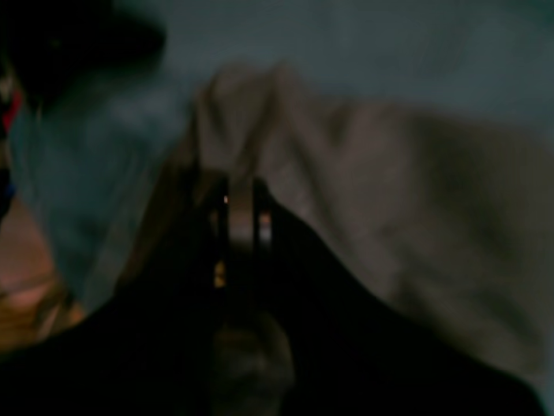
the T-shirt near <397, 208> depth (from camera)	6.5 in
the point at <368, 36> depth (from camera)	7.4 in
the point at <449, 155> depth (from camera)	6.2 in
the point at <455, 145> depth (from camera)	6.2 in
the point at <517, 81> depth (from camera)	6.0 in
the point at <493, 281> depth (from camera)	5.6 in
